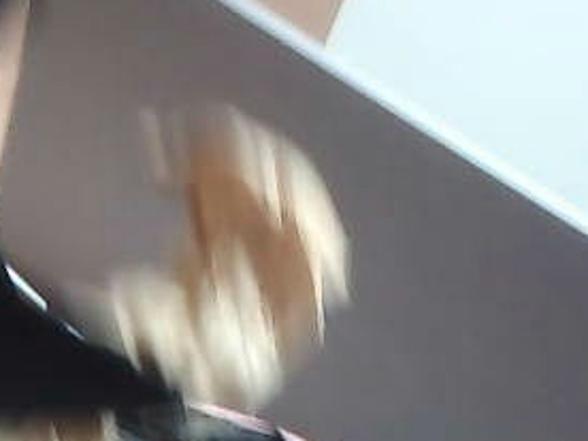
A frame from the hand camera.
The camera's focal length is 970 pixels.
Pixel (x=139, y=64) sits 72.5 cm from the camera.
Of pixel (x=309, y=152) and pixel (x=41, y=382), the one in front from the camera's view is pixel (x=41, y=382).
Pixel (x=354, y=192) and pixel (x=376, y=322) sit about 8.8 cm from each other.
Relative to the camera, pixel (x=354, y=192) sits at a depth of 63.6 cm.
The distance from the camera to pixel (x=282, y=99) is 65.6 cm.
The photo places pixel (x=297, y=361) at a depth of 69.2 cm.
